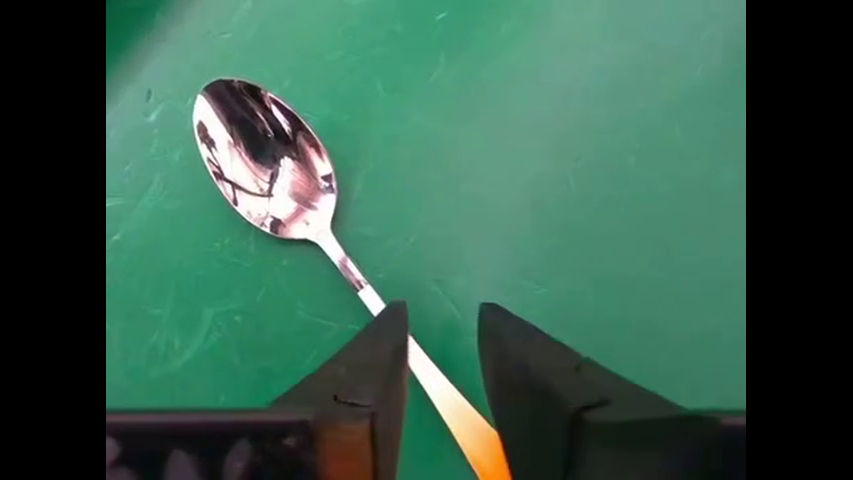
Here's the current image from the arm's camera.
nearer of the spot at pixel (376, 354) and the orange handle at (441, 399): spot at pixel (376, 354)
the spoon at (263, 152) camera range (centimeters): 13
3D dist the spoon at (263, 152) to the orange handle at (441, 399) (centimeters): 9
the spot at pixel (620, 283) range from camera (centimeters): 15
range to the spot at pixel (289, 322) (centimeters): 14
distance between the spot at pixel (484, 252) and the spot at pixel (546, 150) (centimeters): 4
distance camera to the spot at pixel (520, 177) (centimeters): 15
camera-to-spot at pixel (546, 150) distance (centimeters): 15
